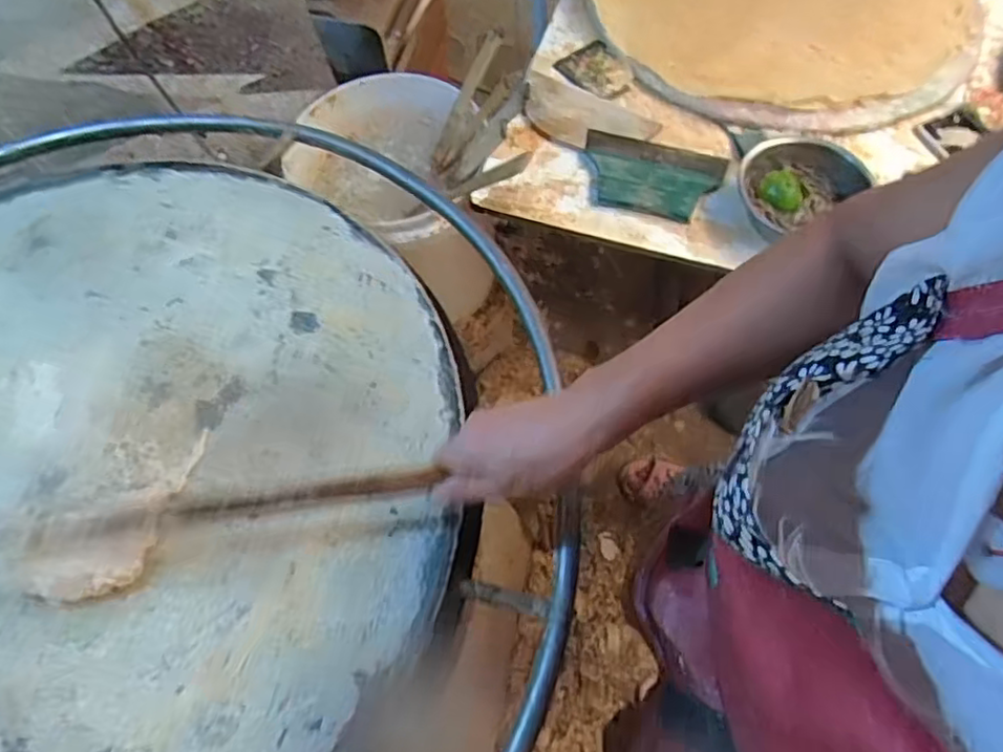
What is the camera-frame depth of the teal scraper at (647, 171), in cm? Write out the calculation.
Edges: (583, 152), (723, 182)
Real size parallel to the image plane ~ 19.0 cm
Apparent size = sqrt((723 - 583)**2 + (182 - 152)**2) = 143 px
Focal length ~ 690 px
Depth = focal length * real size / apparent size = 690 * 19.0 / 143 = 91.7 cm
